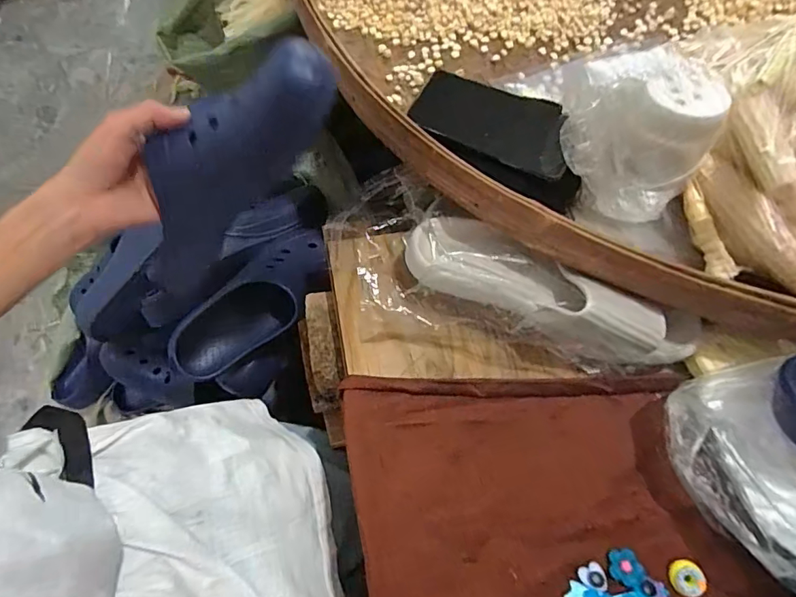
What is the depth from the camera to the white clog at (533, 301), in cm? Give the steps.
Edge pixels: (407, 233), (683, 361)
Physical span parallel to the image plane: about 27.5 cm
Span in the image = sqrt((683 - 407)^2 + (361 - 233)^2) = 304 px
Focal length: about 480 px
Depth = focal length * physical span / span in the image = 480 * 27.5 / 304 = 43.4 cm
